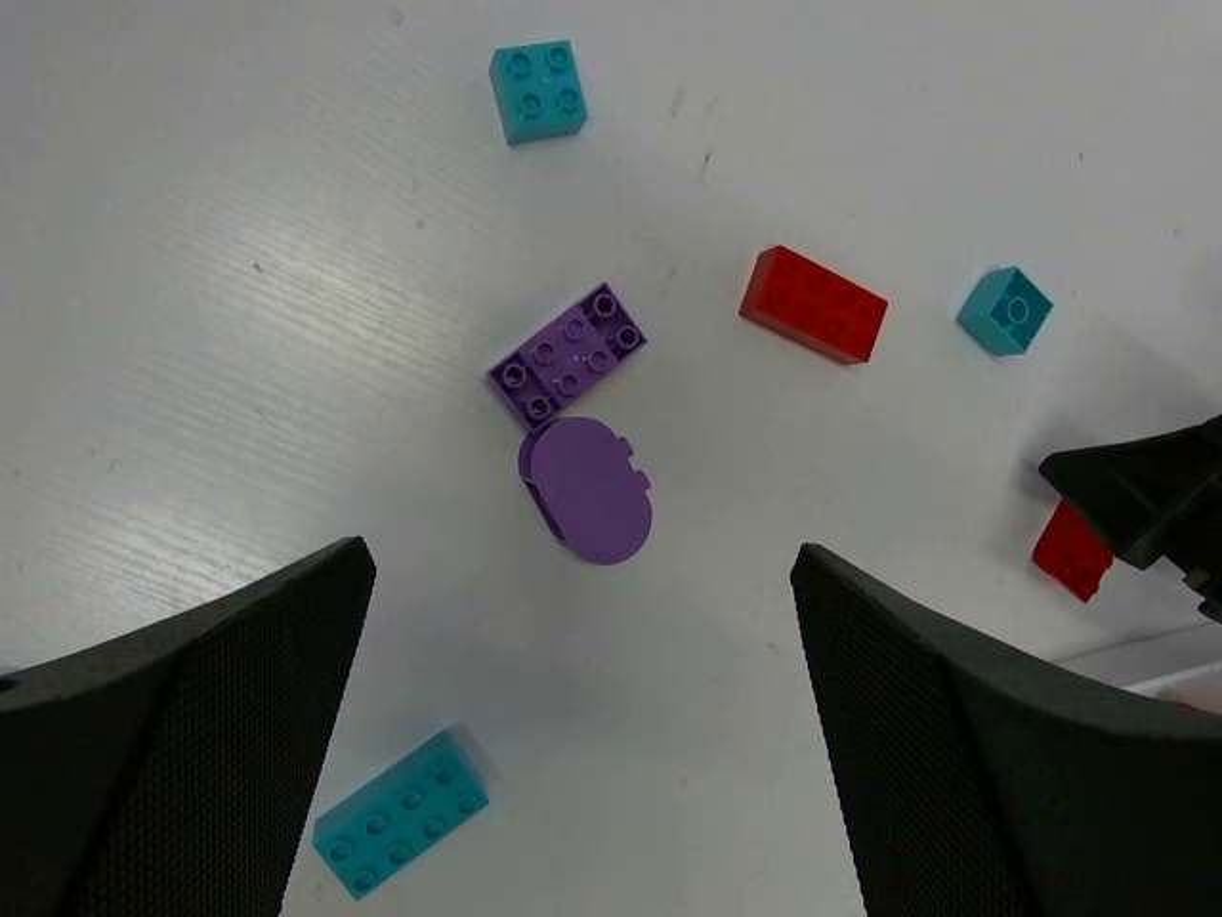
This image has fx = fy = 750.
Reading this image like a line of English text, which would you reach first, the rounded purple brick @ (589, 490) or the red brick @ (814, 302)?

the rounded purple brick

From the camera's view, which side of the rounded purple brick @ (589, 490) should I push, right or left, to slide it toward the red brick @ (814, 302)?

left

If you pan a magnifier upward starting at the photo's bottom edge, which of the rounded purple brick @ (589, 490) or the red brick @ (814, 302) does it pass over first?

the rounded purple brick

